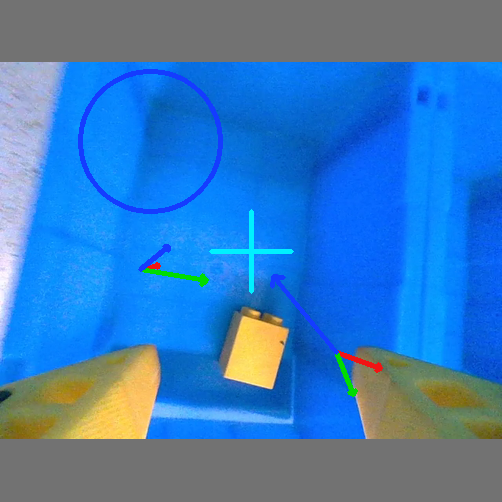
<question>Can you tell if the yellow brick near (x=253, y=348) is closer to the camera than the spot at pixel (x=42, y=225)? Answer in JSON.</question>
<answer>{"estimate": false}</answer>
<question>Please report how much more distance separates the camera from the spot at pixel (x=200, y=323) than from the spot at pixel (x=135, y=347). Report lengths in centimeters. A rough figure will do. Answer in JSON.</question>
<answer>{"estimate_cm": 13}</answer>
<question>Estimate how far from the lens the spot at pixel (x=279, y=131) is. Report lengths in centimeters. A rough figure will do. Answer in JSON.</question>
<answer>{"estimate_cm": 23}</answer>
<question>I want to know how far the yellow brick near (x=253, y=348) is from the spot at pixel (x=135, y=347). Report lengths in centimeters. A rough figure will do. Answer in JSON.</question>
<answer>{"estimate_cm": 11}</answer>
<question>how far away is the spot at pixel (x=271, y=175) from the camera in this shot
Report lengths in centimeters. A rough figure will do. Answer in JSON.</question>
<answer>{"estimate_cm": 23}</answer>
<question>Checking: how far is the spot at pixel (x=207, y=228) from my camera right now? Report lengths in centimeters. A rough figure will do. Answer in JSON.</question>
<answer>{"estimate_cm": 22}</answer>
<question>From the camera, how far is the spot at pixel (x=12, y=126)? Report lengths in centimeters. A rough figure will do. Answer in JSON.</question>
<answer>{"estimate_cm": 20}</answer>
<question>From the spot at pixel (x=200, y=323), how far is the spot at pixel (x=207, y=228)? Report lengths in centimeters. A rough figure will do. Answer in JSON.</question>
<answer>{"estimate_cm": 7}</answer>
